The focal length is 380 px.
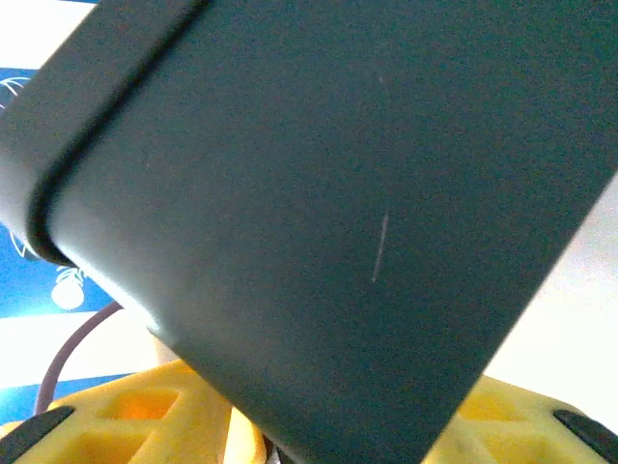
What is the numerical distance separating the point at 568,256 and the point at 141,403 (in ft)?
0.679

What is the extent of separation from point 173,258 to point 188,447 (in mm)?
34

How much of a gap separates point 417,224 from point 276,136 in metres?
0.023

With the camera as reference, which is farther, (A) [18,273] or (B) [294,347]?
(A) [18,273]

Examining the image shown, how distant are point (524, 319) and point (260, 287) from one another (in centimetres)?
22.5

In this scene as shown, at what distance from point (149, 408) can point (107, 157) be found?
0.049m

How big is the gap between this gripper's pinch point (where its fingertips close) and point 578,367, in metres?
0.170

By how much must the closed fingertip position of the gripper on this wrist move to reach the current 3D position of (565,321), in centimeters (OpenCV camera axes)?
(13.4, 1.3, 10.3)

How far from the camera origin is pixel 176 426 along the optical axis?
0.059 meters

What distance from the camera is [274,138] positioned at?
5.3 centimetres

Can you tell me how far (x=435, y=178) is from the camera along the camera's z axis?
0.050m

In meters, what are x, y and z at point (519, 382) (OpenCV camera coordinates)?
(0.129, 0.091, 0.228)

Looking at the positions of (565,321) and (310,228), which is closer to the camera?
(310,228)

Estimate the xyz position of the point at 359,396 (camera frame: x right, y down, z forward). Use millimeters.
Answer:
(7, 21, 48)

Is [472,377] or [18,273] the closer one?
[472,377]

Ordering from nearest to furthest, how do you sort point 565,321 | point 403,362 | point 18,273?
point 403,362 < point 565,321 < point 18,273

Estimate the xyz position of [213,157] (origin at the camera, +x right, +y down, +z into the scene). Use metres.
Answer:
(-0.013, -0.010, 0.053)

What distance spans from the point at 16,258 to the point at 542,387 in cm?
76.0

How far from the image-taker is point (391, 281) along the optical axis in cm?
4.9

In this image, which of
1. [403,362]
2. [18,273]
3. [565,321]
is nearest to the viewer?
[403,362]

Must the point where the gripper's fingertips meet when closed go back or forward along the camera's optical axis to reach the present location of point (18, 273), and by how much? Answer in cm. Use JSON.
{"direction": "forward", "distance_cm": 54.9}

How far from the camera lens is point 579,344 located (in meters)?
0.189

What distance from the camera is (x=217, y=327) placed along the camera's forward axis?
0.050 meters

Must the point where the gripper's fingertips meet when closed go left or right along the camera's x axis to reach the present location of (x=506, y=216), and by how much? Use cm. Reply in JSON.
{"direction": "right", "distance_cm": 2.4}

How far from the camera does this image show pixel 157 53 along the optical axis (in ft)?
0.184

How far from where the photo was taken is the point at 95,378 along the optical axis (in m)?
0.678

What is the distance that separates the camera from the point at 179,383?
0.240 ft
